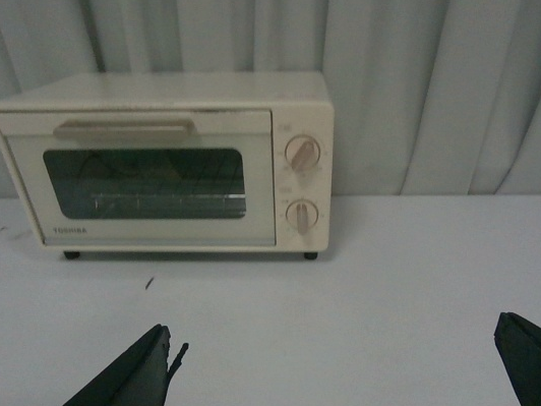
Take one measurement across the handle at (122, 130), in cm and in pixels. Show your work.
Actual span ≈ 14.7 cm
Edge pixels: (54, 130), (193, 130)
Span in the image = 193 − 54 = 139 px
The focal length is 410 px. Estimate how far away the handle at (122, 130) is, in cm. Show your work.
Distance = focal length × actual span ÷ span in the image = 410 × 14.7 ÷ 139 = 43.4 cm
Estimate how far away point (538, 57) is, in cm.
56.1
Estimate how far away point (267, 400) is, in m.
0.35
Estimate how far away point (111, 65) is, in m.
0.58
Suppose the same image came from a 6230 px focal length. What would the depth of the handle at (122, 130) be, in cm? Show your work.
Distance = focal length × actual span ÷ span in the image = 6230 × 14.7 ÷ 139 = 658.9 cm
